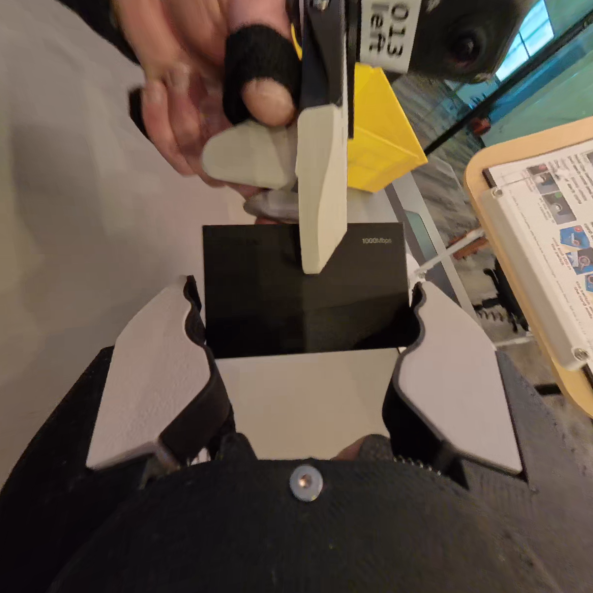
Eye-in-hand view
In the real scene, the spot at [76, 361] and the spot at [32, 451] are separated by 149 mm, point to point.
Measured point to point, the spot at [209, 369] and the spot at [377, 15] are 192 mm apart.
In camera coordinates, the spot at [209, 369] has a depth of 76 mm.
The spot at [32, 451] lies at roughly 58 mm from the camera.
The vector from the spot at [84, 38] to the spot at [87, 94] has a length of 72 mm.
